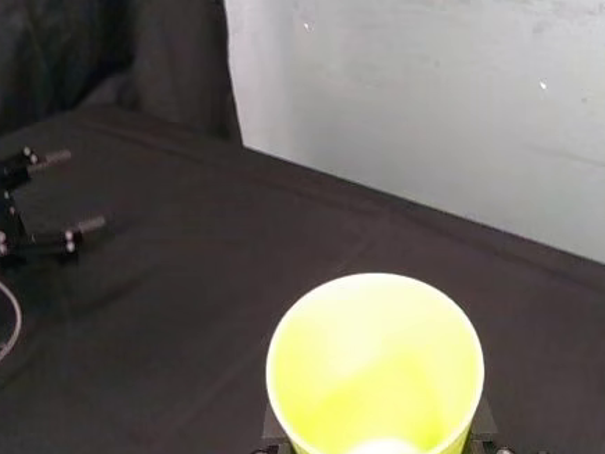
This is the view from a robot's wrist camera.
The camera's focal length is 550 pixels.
How far is the yellow-green cup seen at x=378, y=401 from the spot at x=515, y=204 in centimetres? 69.0 centimetres
How far is the spot at x=0, y=31 from the spot at x=251, y=136 in centimetres? 49.8 centimetres
How far is the spot at x=117, y=99 from the spot at x=379, y=146 in centimetres? 44.8 centimetres
How far is the spot at x=494, y=204 from the spot at x=235, y=4 in centimetres? 57.7 centimetres
